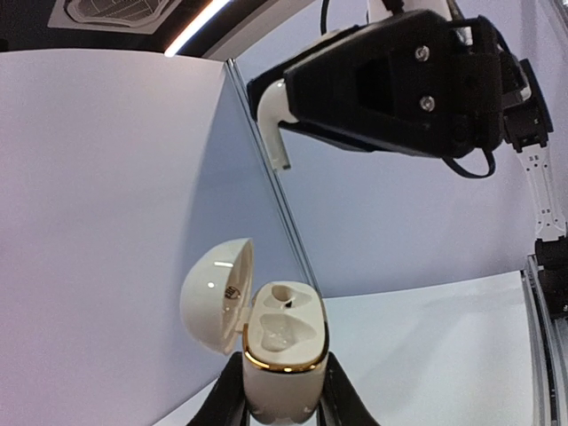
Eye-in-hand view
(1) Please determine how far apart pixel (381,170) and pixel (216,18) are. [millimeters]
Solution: approx. 2183 mm
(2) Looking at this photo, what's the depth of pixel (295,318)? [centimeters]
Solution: approx. 8.4 cm
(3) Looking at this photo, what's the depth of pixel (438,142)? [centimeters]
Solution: approx. 11.2 cm
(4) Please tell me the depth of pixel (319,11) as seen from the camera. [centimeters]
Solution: approx. 81.2 cm
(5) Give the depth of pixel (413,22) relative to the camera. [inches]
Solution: approx. 3.7 in
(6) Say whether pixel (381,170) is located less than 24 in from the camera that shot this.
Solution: no
